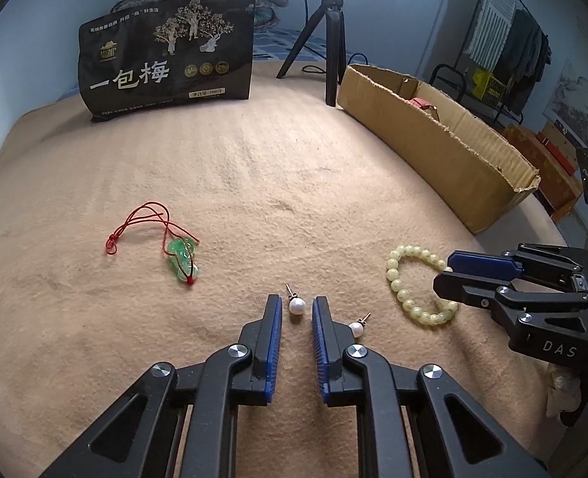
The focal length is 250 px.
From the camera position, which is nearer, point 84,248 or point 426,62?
point 84,248

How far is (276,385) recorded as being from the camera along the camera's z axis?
0.105 metres

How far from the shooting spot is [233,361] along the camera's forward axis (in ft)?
0.231

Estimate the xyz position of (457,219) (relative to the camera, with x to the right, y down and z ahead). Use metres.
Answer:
(0.155, -0.019, 0.199)

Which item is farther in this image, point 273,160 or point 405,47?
point 405,47

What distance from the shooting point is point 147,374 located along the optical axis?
0.197ft

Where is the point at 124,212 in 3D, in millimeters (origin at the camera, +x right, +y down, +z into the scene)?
(-123, -20, 151)

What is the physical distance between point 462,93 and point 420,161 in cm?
177.3

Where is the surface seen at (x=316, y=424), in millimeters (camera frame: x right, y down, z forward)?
(11, 88, 95)

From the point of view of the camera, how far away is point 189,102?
0.865 ft

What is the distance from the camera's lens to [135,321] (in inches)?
4.31

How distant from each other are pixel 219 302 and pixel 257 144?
152mm

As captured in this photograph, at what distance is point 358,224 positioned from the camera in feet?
0.568

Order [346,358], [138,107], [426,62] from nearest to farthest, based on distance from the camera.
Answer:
[346,358], [138,107], [426,62]

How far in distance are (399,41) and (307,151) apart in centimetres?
200.0

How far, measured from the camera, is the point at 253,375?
0.228 feet

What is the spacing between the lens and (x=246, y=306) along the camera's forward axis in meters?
0.127

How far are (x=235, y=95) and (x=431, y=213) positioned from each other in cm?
27.0

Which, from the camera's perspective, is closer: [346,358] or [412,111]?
[346,358]

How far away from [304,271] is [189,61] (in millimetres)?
280

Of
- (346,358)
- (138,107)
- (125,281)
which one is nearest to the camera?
(346,358)

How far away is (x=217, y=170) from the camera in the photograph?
18.9 centimetres

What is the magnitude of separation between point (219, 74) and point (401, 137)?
224 millimetres
